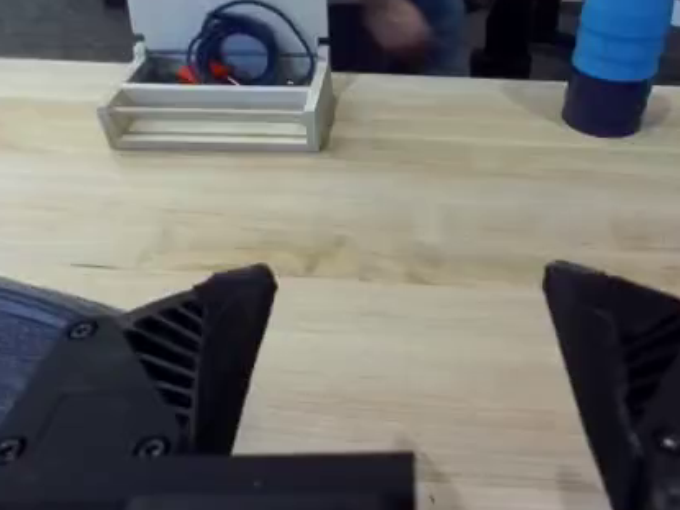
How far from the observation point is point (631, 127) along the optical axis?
1.693 ft

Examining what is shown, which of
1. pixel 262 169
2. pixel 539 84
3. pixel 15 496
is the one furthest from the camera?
pixel 539 84

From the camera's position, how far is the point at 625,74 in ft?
1.58

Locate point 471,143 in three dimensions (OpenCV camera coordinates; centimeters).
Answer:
(11.7, -10.0, 52.2)

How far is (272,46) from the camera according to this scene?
1.816 feet

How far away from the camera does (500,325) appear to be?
0.37 metres

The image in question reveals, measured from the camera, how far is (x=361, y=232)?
442mm

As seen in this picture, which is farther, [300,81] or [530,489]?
[300,81]

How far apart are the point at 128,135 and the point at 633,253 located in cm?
42.6

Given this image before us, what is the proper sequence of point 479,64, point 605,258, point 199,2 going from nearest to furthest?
point 605,258 < point 199,2 < point 479,64

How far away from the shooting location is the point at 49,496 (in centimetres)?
10.8

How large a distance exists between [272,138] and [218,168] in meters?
0.05

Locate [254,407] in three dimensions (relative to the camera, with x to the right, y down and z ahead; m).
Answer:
(-0.046, 0.083, 0.337)

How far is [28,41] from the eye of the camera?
2.96 metres

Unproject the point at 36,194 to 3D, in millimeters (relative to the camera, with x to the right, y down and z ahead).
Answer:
(-236, -48, 498)

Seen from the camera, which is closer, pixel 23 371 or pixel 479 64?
pixel 23 371

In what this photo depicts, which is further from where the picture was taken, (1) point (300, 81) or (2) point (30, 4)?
(2) point (30, 4)

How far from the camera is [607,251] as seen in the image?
409 mm

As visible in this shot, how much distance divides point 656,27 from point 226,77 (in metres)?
0.38

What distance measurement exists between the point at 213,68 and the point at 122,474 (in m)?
0.51

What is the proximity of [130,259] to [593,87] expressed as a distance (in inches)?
15.80

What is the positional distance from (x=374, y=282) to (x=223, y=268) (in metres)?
0.10

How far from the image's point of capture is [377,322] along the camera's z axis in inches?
14.81
